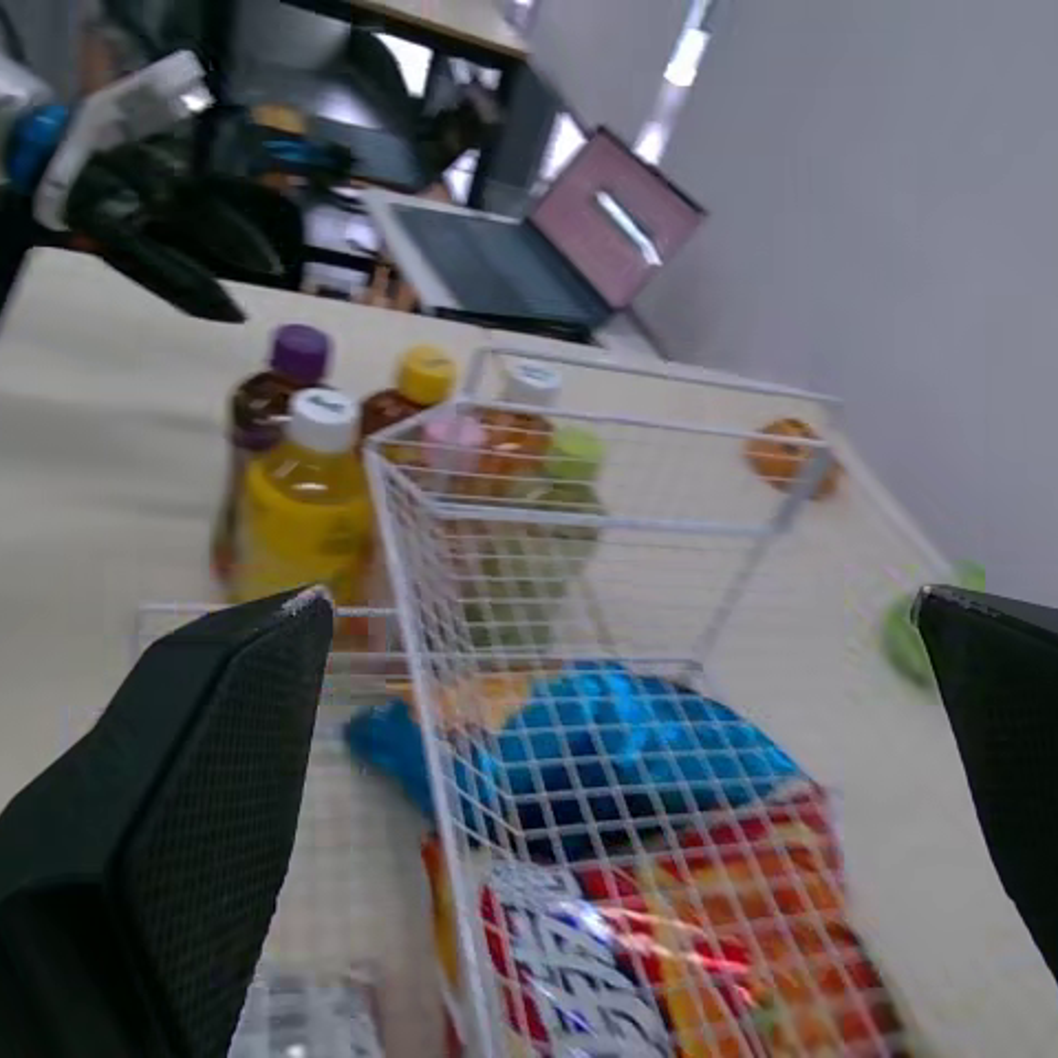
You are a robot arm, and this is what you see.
Input: Does the white cap at [325, 417] stretch wider than 1 centimetre?
Output: yes
Input: distance camera the white cap at [325, 417]
Give it in centimeters. No need to be exact.
Output: The white cap at [325, 417] sits about 37 centimetres away.
